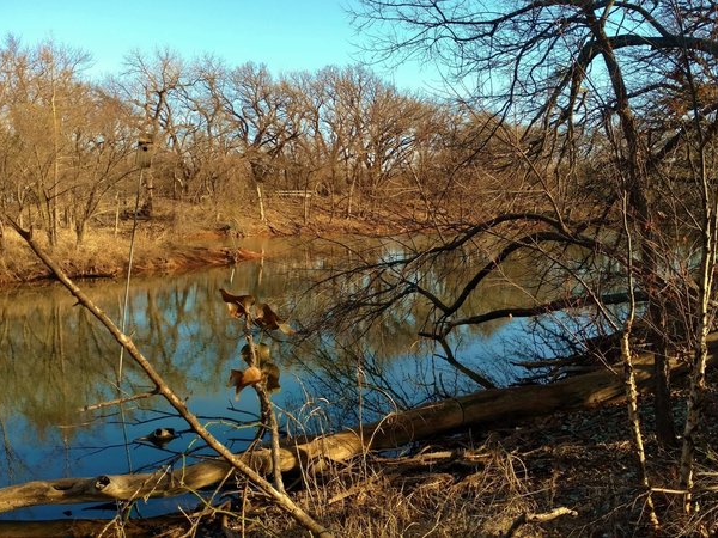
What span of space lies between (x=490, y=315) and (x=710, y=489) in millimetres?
6170

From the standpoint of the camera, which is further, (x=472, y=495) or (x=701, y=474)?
(x=472, y=495)

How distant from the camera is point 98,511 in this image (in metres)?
6.63

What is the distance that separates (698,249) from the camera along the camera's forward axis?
5.22 meters

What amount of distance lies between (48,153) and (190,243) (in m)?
7.19

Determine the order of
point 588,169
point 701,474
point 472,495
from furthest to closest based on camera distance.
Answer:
point 588,169 → point 472,495 → point 701,474

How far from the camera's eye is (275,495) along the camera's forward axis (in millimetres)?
2839

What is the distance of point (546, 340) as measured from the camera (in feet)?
34.3

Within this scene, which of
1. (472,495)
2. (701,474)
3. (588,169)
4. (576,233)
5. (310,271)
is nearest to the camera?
(701,474)

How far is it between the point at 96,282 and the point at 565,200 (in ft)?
62.5

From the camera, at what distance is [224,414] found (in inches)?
366

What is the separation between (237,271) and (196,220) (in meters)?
8.24

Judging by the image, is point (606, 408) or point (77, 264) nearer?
point (606, 408)

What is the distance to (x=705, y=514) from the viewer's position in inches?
128

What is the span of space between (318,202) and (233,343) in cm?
624

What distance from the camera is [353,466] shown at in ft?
19.3

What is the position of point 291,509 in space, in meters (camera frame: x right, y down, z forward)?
(-0.29, 1.03, 2.93)

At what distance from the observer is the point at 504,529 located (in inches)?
158

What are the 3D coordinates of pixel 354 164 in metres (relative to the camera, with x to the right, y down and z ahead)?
(-0.06, -1.61, 10.51)

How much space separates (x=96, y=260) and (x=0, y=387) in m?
13.3

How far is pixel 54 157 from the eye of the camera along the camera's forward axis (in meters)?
24.6

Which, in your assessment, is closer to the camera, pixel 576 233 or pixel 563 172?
pixel 576 233

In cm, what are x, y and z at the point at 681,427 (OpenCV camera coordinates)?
(272, 134, 569)
